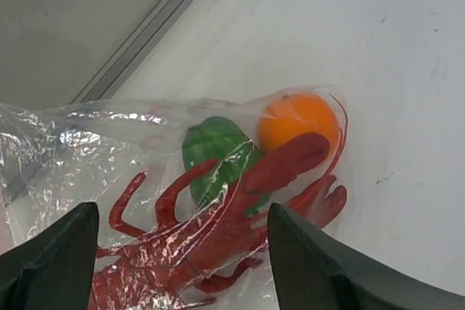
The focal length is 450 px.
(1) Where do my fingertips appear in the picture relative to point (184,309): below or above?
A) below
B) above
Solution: B
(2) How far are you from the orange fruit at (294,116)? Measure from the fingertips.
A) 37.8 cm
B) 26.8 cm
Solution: B
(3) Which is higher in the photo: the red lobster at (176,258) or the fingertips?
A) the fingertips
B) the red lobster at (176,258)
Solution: A
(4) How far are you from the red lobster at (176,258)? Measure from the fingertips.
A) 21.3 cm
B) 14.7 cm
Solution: A
